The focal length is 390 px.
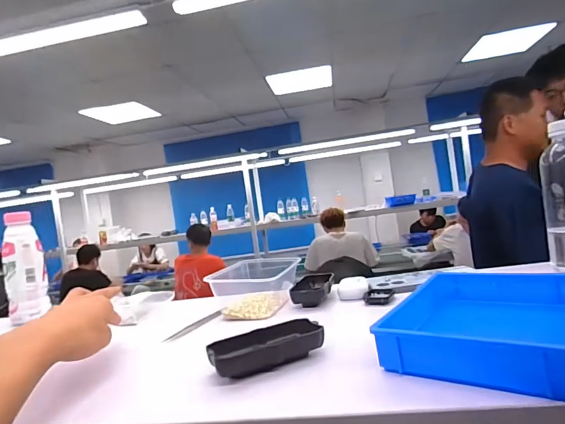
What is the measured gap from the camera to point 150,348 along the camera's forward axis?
1.556ft

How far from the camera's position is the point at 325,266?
1.001 m

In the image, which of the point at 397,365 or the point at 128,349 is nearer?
the point at 397,365

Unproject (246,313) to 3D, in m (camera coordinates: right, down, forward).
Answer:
(-0.051, 0.141, 0.536)

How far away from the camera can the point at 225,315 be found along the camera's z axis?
1.765 ft

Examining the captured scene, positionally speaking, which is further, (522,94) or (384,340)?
(522,94)

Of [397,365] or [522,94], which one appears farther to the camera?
[522,94]

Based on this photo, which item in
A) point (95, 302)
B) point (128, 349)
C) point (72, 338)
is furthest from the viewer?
point (128, 349)

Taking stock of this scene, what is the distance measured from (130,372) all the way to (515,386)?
36.4 centimetres

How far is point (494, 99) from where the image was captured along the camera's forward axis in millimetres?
1242

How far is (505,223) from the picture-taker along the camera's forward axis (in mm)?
1311

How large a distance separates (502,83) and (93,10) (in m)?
1.308

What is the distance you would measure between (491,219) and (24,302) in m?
1.346

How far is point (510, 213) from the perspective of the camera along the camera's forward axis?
1308mm

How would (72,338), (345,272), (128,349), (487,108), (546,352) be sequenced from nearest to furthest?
(546,352), (72,338), (128,349), (345,272), (487,108)

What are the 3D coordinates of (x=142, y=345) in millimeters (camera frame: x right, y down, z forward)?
(-178, 169, 488)

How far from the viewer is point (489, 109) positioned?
127.4cm

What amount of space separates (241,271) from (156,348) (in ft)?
0.703

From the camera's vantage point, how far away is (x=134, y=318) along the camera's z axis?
589mm

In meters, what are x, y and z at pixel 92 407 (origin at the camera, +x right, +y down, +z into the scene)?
(-0.170, 0.176, 0.346)

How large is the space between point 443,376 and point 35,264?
2.311 feet

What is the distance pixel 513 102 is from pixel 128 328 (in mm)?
1264

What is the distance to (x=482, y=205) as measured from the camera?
1.345m
